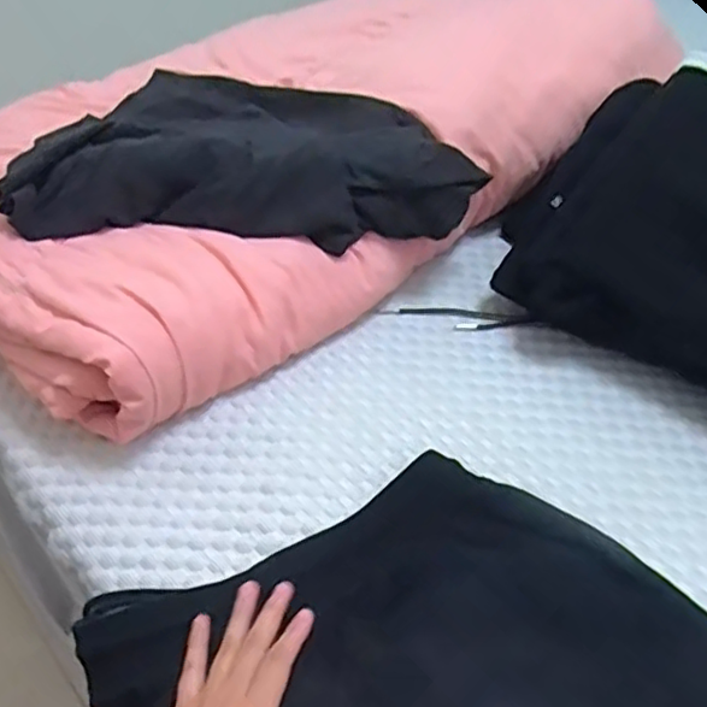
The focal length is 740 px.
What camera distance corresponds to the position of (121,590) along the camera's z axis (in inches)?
21.51

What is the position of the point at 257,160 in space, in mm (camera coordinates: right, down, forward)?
(-88, -175, 684)

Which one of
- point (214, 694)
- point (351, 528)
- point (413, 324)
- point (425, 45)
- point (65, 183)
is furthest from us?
point (425, 45)

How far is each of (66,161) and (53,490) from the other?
30.7 cm

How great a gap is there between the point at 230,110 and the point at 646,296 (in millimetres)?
466

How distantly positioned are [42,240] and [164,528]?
299mm

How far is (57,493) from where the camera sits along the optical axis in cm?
60.7

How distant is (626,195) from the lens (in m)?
0.732

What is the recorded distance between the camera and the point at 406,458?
24.83 inches

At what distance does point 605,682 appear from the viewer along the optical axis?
0.505 m

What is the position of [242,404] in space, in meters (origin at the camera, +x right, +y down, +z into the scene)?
(-0.101, 0.046, 0.667)

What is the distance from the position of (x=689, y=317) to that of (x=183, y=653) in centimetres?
53.9

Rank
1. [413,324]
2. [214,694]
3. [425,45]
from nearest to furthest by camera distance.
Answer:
[214,694], [413,324], [425,45]

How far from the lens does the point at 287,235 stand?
0.685 metres

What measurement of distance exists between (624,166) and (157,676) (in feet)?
1.998

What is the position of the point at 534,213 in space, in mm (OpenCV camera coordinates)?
(179, -138, 762)

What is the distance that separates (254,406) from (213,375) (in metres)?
0.048

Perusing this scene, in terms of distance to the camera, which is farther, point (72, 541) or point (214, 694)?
point (72, 541)

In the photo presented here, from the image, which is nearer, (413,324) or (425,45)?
(413,324)

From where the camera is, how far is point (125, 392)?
57.5cm

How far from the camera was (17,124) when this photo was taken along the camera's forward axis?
2.586 feet

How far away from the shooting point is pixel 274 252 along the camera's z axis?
2.241 feet

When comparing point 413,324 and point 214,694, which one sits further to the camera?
point 413,324
